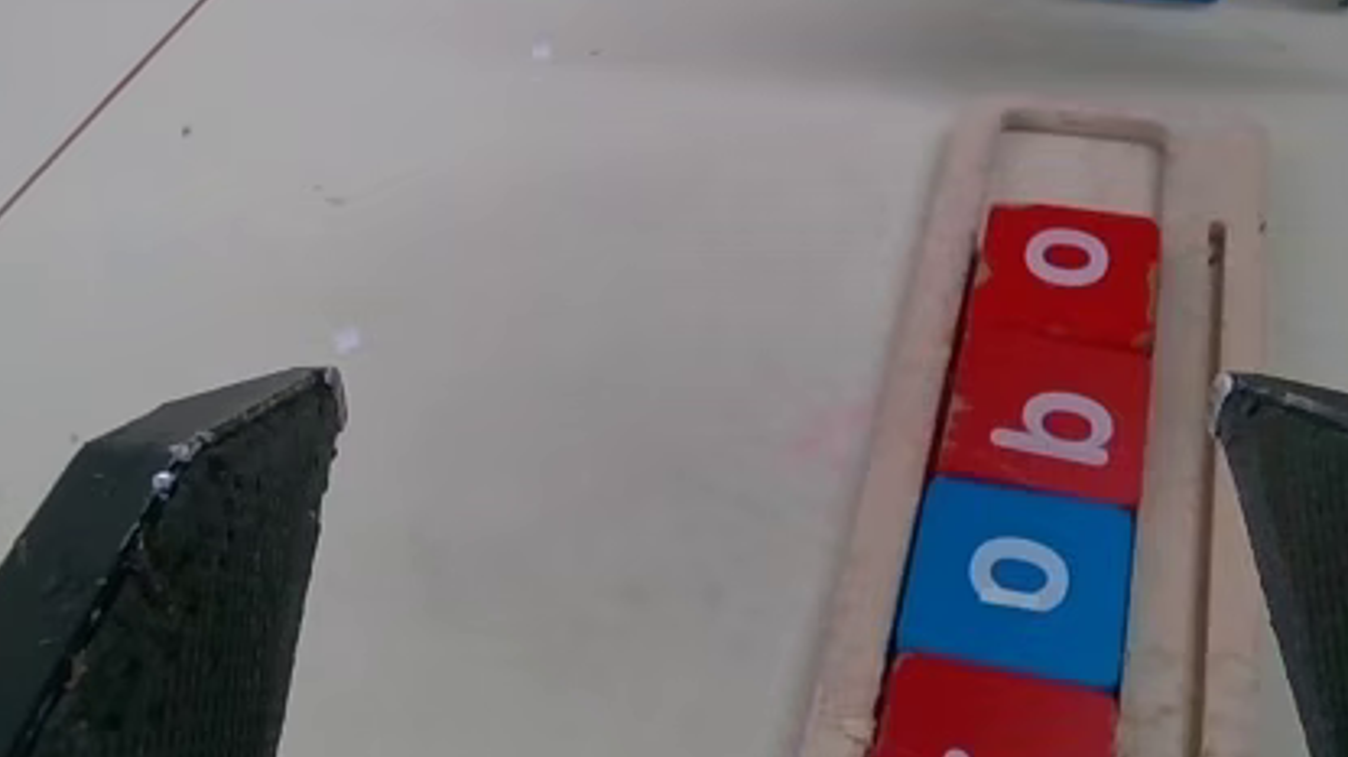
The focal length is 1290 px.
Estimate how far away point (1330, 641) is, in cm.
8.6
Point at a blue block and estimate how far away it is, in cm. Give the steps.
Location: (1021, 576)
Edge pixels: (912, 561), (1126, 600)
Span in pixels = sqrt((1126 - 912)^2 + (600 - 561)^2) = 218 px
True span: about 3.0 cm
Distance = focal length * true span / span in pixels = 1290 * 3.0 / 218 = 17.8 cm
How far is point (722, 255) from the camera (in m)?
0.231
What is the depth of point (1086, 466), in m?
0.192
